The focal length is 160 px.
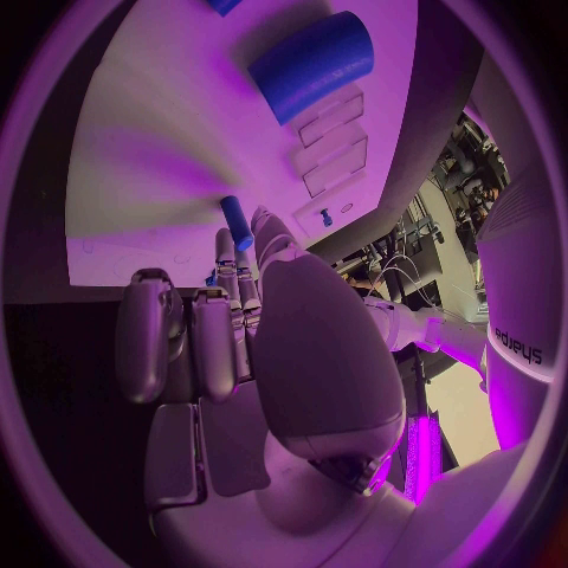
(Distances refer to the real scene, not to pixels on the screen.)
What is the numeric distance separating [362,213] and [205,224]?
305mm

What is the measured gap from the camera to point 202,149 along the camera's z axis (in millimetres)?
90

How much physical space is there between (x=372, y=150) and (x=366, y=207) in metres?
0.15

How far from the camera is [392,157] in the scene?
0.16 metres

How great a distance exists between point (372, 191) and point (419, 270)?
1.43 metres

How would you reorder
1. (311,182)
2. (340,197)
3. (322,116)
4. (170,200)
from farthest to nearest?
(340,197) > (311,182) > (170,200) > (322,116)

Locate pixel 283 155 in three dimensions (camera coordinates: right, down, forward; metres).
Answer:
(0.003, -0.091, 0.123)

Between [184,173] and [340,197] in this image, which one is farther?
[340,197]

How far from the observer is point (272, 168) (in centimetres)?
13.2

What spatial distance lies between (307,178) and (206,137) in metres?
0.09

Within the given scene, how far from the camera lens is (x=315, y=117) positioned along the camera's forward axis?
90 millimetres

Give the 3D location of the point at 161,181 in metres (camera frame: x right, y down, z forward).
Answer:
(-0.091, -0.063, 0.092)

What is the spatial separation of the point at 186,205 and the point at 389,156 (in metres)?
0.25

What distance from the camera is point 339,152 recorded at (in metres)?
0.12

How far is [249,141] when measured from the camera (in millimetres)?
100

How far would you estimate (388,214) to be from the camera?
1.282ft

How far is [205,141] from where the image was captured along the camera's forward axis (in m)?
0.09

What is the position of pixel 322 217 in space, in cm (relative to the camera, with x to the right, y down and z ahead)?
(6.8, -8.6, 24.2)

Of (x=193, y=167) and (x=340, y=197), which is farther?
(x=340, y=197)

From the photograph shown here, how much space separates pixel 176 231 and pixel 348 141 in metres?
0.18

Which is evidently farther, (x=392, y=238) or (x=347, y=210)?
(x=392, y=238)

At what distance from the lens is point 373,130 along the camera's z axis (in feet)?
0.39

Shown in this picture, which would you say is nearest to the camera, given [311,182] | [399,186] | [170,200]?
[170,200]
